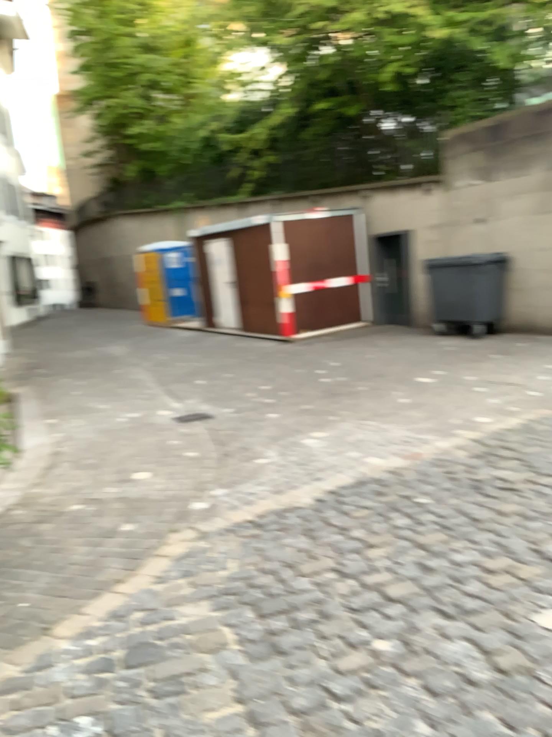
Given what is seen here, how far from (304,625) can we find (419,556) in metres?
0.81

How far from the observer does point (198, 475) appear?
15.7 feet

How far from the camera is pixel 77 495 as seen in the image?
450cm

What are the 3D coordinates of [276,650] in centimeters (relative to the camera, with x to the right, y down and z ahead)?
(0, 115, 252)

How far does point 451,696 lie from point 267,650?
744 millimetres

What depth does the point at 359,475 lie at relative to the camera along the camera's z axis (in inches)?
179

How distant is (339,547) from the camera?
11.2ft

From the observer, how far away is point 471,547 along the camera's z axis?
127 inches

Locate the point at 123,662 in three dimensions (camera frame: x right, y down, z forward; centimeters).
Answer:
(-62, 119, 251)

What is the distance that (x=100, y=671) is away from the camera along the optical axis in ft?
8.08

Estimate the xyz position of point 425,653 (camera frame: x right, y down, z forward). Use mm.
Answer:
(571, 1104, 2391)

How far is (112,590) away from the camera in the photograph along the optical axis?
3113 mm

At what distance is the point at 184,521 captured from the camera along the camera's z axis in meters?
3.94

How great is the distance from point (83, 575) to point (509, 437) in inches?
133

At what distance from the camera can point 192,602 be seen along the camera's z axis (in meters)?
2.95

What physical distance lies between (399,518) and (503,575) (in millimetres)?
861
